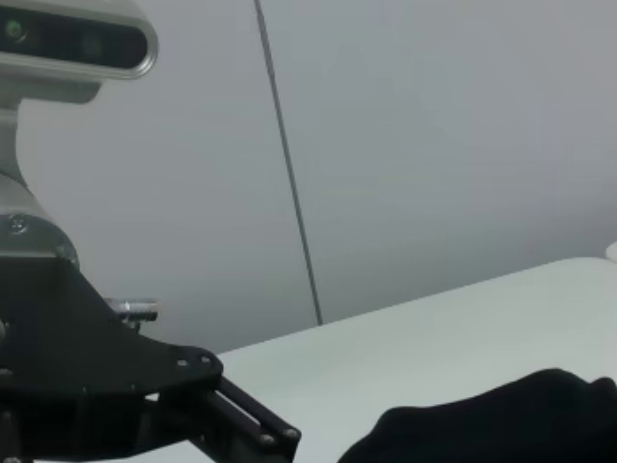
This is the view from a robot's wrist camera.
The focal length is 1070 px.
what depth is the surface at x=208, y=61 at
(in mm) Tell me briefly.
Seen from the camera, the surface at x=208, y=61 lies at a depth of 829 mm.
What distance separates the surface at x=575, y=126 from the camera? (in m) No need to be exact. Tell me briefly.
The surface at x=575, y=126 appears at a camera distance of 0.90 m.
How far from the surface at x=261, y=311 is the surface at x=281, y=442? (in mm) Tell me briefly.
distance from the surface at x=281, y=442 to the surface at x=261, y=311 is roughly 537 mm
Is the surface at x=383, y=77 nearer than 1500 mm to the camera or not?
yes
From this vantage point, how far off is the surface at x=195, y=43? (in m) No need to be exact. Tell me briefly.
Relative to the camera, the surface at x=195, y=43 sits at a depth of 0.82 m.
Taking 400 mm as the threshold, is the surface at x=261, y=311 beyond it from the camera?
yes
